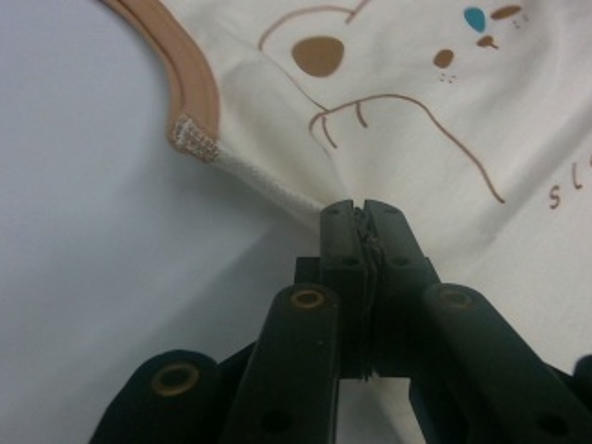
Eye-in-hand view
Compared to the point at column 422, row 341, how much farther from the lens is the bodysuit at column 500, row 111, in inches? Reply in plain English.
About 3.2 inches.
farther from camera: the point at column 97, row 36 than the point at column 278, row 130?
yes
distance camera the point at column 37, row 150
(in inches) Reply in plain English.
Looks like 5.6 inches.
If I'm looking through this camera, how far away is the point at column 265, row 73, in inches? Reply in plain English.
5.8 inches.
